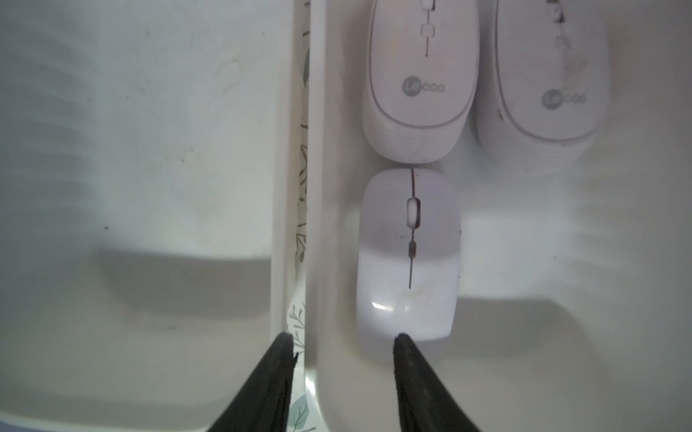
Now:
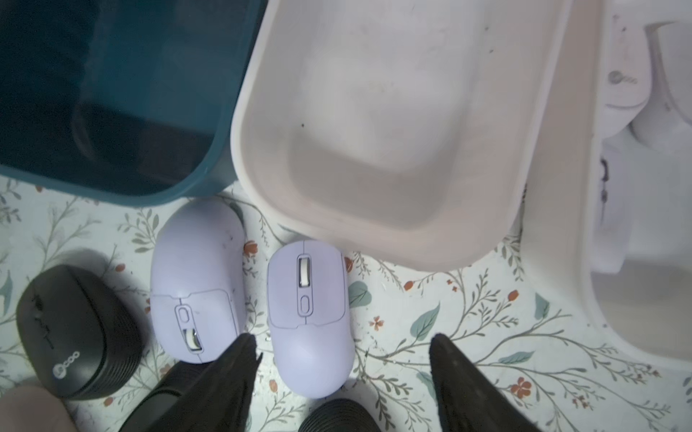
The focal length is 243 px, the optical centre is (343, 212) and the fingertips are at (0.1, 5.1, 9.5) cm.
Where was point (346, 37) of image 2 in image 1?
[121, 102]
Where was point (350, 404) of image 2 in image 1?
out of view
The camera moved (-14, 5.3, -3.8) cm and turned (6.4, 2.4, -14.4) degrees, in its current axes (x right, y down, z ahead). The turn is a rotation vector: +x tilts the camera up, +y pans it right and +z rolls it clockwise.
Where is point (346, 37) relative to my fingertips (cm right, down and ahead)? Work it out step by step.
In image 1: (121, 102)
Lens distortion: small
Without the rotation = (121, 102) rotated by (-6.4, -2.4, 14.4) degrees = (146, 79)
Disparity in x = 146 - 346 = -200 px
Pixels from centre = 146 - 343 = -197 px
Depth = (focal length * move right - pixels from centre * move ahead) / disparity = (243 * (-14) - (-197) * (-3.8)) / (-200) = (-3402 - 748.6) / (-200) = -4150.6 / (-200) = 20.8 cm
Right of the camera ~ 0.3 cm
Down from the camera ~ -14.0 cm
From the fingertips = (right, down, depth) - fingertips = (0.3, -14.0, 20.8) - (0.1, 5.1, 9.5) = (0.2, -19.1, 11.3) cm
Between the fingers? no
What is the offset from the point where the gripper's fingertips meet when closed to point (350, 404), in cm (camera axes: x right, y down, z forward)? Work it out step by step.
In image 1: out of view, so can't triangulate
Depth ~ 18.5 cm
Right of the camera ~ 0.6 cm
Down from the camera ~ 13.7 cm
From the fingertips = (right, down, depth) - fingertips = (0.6, 13.7, 18.5) - (0.1, 5.1, 9.5) = (0.5, 8.6, 9.0) cm
Between the fingers? no
